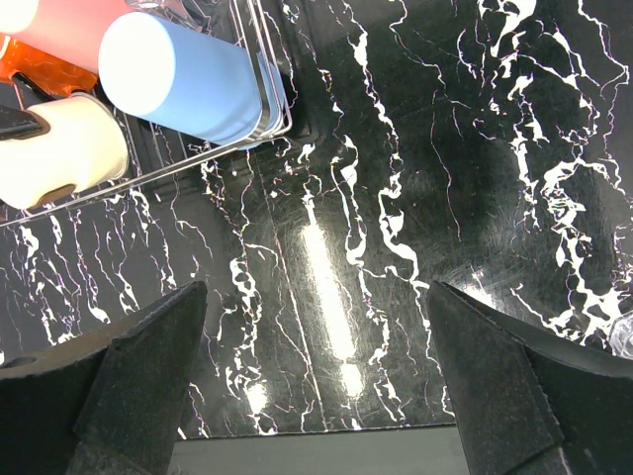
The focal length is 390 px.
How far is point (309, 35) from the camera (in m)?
0.357
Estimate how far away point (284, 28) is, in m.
0.363
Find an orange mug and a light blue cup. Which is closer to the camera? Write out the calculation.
Orange mug: pixel (57, 76), depth ≈ 36.5 cm
Light blue cup: pixel (183, 79), depth ≈ 23.8 cm
Comparison: 23.8 < 36.5
Closer to the camera: light blue cup
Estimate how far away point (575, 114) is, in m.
0.301
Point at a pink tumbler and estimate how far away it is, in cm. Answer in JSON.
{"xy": [66, 29], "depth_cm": 27.9}
